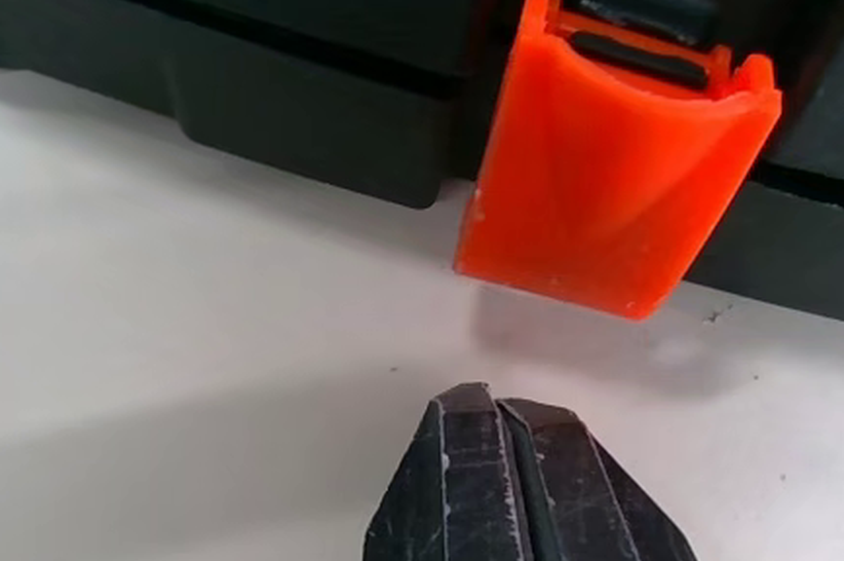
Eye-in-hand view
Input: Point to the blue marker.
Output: not in view
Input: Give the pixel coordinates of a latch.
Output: x=616, y=147
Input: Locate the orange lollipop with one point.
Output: no orange lollipop in view
